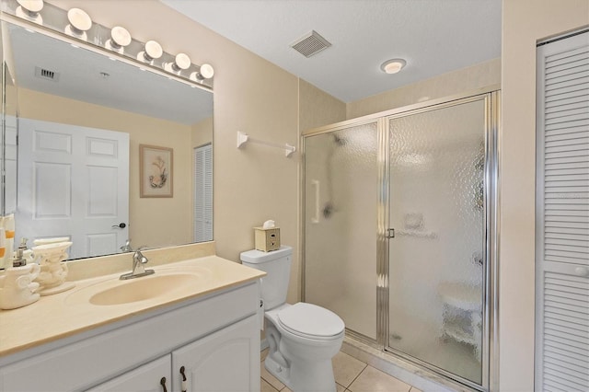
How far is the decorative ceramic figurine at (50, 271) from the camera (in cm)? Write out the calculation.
Edges: (53, 243), (53, 294)
Physical size ≈ 20.8 cm
Size in the image = 294 - 243 = 51 px
Focal length ≈ 240 px
Depth = focal length * physical size / size in the image = 240 * 20.8 / 51 = 97.9 cm
